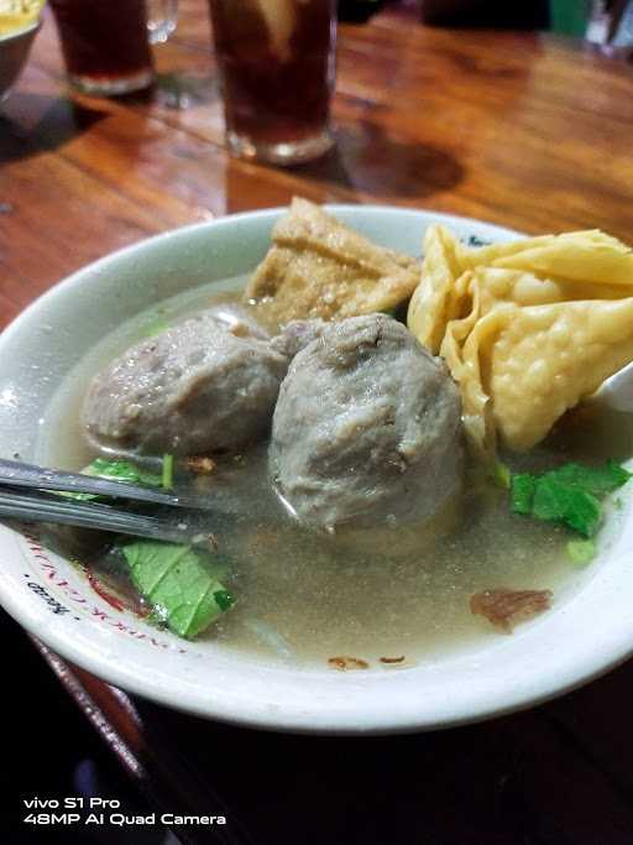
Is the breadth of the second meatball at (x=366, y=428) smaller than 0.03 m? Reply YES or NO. NO
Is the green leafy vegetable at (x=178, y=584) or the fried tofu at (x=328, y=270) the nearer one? The green leafy vegetable
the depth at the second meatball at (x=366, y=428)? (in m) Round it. 0.25 m
